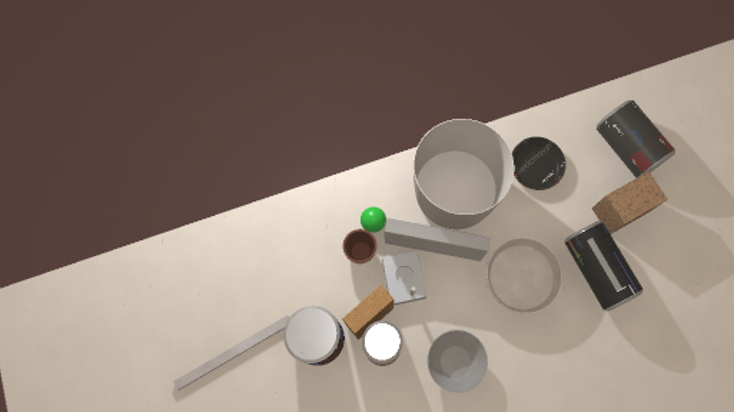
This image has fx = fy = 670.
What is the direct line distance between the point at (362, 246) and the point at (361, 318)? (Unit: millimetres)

167 millimetres.

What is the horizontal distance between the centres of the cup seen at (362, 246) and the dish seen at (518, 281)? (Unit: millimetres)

249 millimetres.

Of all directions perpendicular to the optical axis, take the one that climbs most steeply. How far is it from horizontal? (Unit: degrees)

15 deg.

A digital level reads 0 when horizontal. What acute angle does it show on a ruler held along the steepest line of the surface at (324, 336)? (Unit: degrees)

0 deg.

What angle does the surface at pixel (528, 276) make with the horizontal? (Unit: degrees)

0 deg.

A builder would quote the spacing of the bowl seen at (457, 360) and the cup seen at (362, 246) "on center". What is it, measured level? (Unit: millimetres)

216 millimetres.

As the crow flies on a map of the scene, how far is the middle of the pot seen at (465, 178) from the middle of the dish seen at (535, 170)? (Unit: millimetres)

138 millimetres.

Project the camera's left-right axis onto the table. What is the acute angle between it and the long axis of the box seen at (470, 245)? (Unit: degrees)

12 deg.

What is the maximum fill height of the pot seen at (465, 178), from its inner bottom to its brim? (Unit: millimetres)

118 millimetres.

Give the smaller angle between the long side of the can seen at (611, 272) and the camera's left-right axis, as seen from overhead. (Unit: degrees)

64 deg.

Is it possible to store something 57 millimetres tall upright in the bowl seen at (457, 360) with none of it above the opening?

No.

